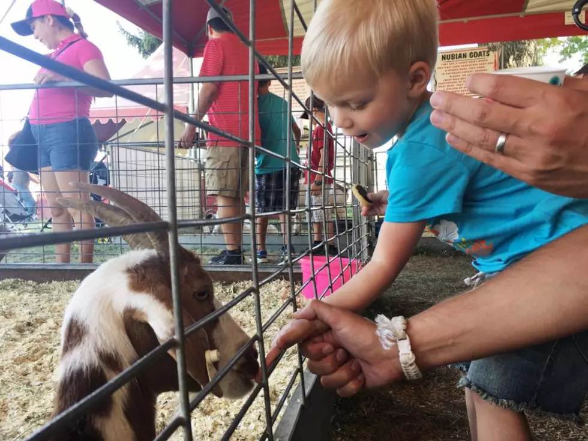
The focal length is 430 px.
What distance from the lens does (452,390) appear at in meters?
1.81

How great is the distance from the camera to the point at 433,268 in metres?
4.39

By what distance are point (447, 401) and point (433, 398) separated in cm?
6

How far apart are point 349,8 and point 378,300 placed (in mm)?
2160

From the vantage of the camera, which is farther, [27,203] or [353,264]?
[27,203]

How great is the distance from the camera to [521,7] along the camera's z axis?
462 centimetres

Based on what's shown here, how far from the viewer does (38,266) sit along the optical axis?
11.6ft

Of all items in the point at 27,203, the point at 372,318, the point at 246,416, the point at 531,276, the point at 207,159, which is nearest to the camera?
the point at 531,276

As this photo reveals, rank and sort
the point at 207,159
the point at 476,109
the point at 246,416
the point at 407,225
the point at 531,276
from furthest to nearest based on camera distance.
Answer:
the point at 207,159 > the point at 246,416 > the point at 407,225 > the point at 531,276 > the point at 476,109

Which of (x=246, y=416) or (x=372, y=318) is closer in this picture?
(x=246, y=416)

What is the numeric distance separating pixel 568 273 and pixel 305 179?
308 cm

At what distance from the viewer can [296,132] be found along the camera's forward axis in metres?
4.03

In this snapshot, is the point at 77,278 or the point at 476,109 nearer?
the point at 476,109

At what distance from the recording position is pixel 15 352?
2.05 meters

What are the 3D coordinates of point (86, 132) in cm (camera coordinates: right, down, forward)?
(-144, -61, 299)

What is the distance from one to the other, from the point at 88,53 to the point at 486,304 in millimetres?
2621

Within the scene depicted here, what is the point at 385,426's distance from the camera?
1540 millimetres

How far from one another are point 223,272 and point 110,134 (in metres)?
5.02

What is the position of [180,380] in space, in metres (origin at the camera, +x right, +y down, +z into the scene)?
(-0.15, 0.21, 0.58)

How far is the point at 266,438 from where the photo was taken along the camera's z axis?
0.99 metres

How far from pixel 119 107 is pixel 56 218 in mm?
3717

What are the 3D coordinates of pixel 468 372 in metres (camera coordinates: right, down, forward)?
(0.46, 0.40, 1.13)

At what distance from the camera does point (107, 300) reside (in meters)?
1.08
